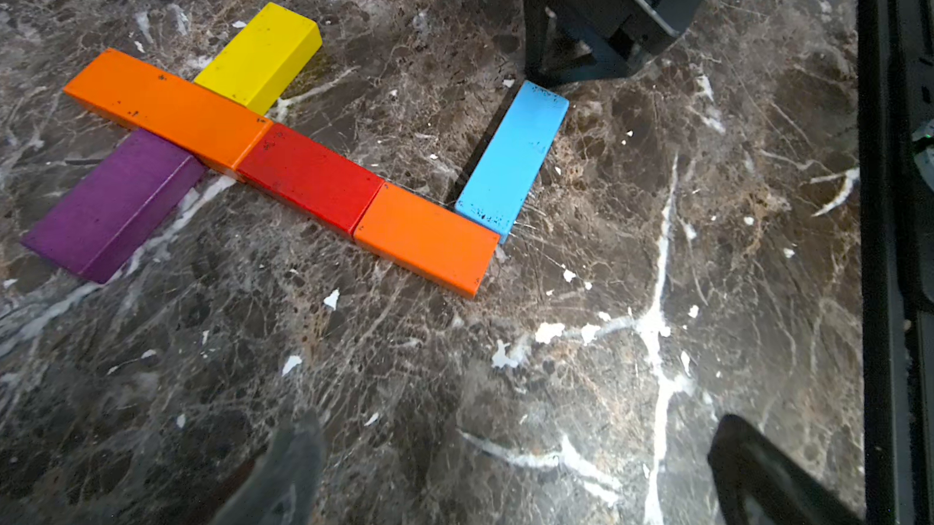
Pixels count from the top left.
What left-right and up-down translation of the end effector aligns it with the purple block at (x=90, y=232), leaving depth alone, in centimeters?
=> left 16.9; up 0.7
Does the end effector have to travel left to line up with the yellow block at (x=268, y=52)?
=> Yep.
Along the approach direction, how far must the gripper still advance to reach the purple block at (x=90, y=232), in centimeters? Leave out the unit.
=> 7.7
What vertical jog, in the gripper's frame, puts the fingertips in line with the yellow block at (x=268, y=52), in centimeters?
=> up 6.2
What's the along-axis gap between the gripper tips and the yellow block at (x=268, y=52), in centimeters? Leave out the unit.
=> 15.7
